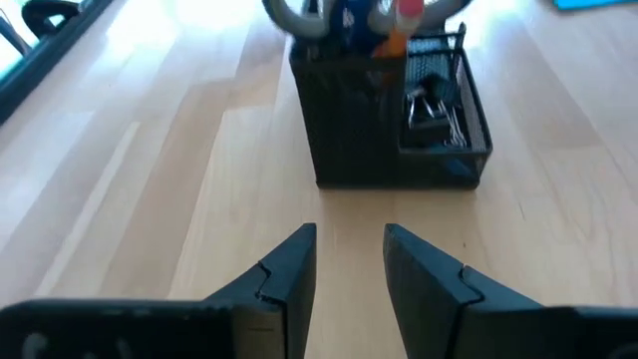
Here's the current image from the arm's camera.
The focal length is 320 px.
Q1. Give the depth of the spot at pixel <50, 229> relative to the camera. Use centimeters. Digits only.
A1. 23.3

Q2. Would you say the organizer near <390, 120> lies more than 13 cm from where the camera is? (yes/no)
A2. yes

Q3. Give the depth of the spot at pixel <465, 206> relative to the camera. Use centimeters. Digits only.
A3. 20.0

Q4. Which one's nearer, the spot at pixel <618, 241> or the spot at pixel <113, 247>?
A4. spot at pixel <618, 241>

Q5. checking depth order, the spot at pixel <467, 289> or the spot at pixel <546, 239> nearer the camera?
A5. spot at pixel <467, 289>

